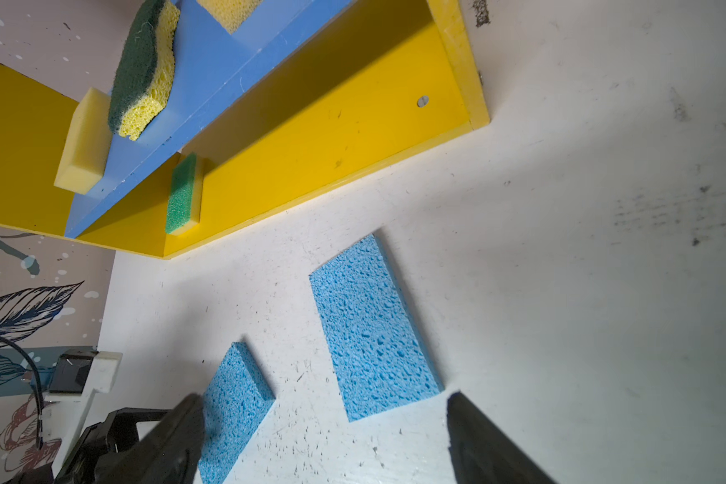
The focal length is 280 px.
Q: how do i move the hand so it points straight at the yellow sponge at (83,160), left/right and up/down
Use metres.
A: Jog 0.259 meters to the left and 0.028 meters up.
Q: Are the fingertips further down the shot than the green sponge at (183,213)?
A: Yes.
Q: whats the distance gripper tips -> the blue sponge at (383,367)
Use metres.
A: That's about 0.124 meters.
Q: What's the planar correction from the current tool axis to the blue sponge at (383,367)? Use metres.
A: The alignment correction needed for the blue sponge at (383,367) in gripper coordinates is 0.044 meters to the right and 0.079 meters down.
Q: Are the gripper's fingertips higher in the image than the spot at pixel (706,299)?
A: No.
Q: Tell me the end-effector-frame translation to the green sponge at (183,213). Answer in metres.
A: Using the gripper's own axes, the move from the fingertips to the green sponge at (183,213) is 0.211 meters to the left, 0.062 meters down and 0.342 meters forward.
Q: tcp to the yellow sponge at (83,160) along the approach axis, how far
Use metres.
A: 0.251 meters from the fingertips.
